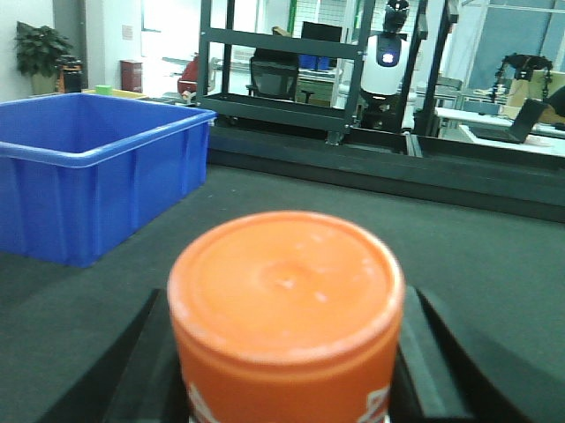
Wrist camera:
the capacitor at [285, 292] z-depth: 8 centimeters
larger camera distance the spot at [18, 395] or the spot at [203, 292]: the spot at [18, 395]
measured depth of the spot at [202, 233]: 78 centimeters
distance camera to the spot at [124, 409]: 7 centimeters
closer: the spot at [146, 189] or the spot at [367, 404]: the spot at [367, 404]
